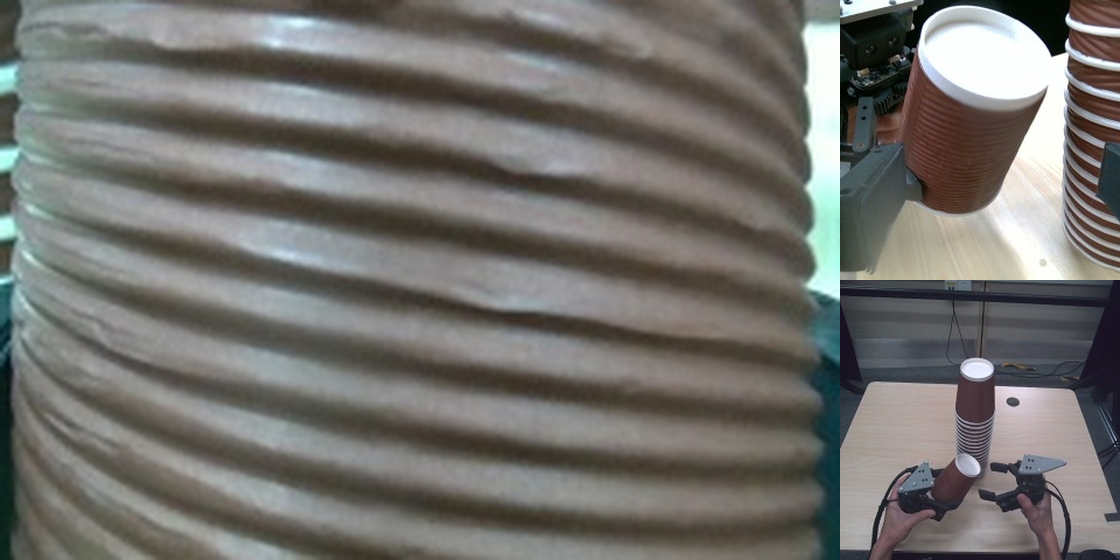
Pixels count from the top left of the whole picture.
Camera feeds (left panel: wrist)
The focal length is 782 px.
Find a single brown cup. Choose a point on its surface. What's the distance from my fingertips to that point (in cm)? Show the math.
Where the fingertips would meet: at (379, 314), depth ≈ 11.4 cm
Single brown cup: at (411, 277), depth ≈ 5.2 cm
Forward = object depth − fingertip depth = 5.2 − 11.4 = -6.2 cm
Right of the fingertips ≈ -0.3 cm
Down from the fingertips ≈ -0.6 cm
Straight-line distance = √(forward² + right² + down²) = √((-6.2)² + (-0.3)² + (-0.6)²) = 6.2 cm
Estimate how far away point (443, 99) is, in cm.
5.1
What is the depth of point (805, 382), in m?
0.06
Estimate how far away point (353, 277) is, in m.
0.05
